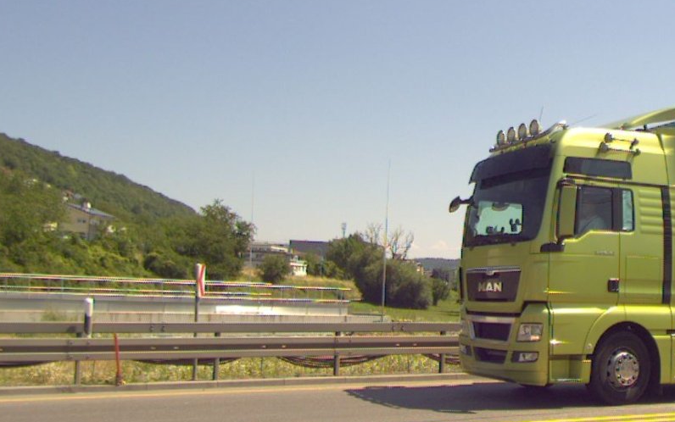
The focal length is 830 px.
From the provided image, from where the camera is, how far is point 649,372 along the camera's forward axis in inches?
436

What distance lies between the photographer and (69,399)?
10.5 metres

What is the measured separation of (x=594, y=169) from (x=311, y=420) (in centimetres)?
505

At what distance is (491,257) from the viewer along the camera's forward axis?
40.6ft

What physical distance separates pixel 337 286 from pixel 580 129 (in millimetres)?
25533

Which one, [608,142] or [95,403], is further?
[608,142]

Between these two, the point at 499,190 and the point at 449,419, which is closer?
the point at 449,419

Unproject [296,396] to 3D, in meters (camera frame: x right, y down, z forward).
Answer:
(-0.51, 2.29, 10.76)

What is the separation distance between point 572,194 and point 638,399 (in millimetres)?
2818

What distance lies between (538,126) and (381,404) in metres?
4.58

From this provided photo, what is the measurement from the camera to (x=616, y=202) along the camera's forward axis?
456 inches

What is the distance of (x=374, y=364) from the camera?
1584 centimetres

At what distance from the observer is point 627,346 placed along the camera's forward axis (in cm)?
1103

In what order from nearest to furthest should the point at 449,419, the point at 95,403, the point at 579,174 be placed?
1. the point at 449,419
2. the point at 95,403
3. the point at 579,174

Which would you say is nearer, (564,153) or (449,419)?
(449,419)

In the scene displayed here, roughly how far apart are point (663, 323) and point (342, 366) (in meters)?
6.36

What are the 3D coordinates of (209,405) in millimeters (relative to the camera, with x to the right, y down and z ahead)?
(-1485, 2218, 10044)

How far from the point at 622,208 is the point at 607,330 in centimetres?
176

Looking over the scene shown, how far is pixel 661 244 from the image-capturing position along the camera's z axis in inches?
441

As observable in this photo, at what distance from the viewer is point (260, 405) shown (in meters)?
10.0

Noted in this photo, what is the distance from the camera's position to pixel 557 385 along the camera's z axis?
12048 mm

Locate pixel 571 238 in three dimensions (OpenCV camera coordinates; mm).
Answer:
(3110, 330, 10796)

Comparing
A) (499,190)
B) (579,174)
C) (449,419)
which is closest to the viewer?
(449,419)
